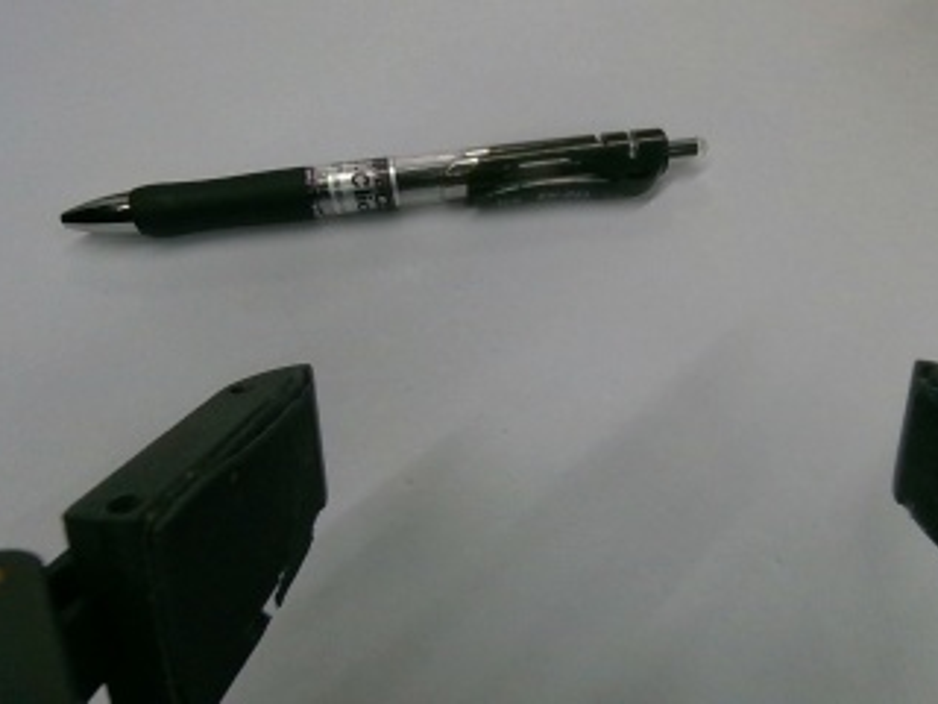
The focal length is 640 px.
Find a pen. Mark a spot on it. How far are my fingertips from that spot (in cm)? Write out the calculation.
Where the fingertips would meet: at (596, 394), depth ≈ 11.4 cm
Pen: at (608, 165), depth ≈ 15.5 cm
Forward = object depth - fingertip depth = 15.5 - 11.4 = 4.1 cm
Right of the fingertips ≈ 0.6 cm
Down from the fingertips ≈ -5.3 cm
Straight-line distance = sqrt(forward^2 + right^2 + down^2) = sqrt(4.1^2 + 0.6^2 + (-5.3)^2) = 6.7 cm
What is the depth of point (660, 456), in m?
0.131
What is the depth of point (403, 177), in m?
0.148
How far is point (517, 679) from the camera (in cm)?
11.1
